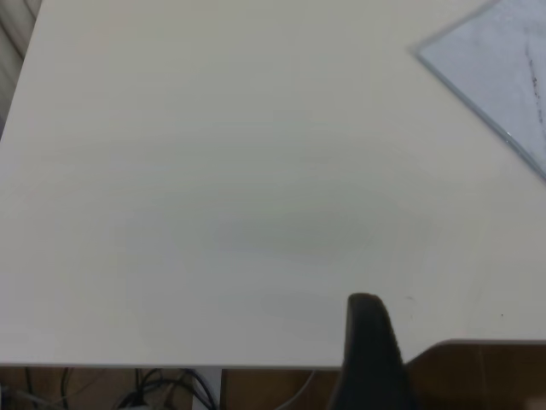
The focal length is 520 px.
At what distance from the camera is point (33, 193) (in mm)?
518

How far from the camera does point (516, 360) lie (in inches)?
45.03

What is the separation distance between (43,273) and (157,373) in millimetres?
741

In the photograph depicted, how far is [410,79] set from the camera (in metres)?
0.563

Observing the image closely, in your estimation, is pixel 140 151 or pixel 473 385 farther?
pixel 473 385

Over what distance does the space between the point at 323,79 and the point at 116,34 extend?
24.4 centimetres

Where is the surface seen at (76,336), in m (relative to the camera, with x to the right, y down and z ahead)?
(-0.174, 0.108, 0.455)

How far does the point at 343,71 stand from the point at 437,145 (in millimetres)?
131

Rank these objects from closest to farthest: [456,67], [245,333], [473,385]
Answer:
[245,333] < [456,67] < [473,385]

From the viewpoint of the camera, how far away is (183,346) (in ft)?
1.468

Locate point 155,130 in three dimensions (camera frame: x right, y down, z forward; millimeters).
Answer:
(-128, -84, 544)

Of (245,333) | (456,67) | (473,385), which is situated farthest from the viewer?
(473,385)

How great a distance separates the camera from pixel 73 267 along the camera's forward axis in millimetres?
482

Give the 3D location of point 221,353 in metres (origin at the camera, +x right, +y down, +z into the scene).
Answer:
(-0.049, 0.120, 0.444)

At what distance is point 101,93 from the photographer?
1.858 feet

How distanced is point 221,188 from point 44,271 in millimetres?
178

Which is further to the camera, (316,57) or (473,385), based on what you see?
(473,385)

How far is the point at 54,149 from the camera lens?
1.768 ft

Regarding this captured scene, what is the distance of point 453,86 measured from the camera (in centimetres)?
55.7

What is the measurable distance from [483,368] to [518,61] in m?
0.784

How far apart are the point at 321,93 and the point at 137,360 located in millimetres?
321

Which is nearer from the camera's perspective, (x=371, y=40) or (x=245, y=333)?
(x=245, y=333)

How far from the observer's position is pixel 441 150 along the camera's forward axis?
1.723 feet
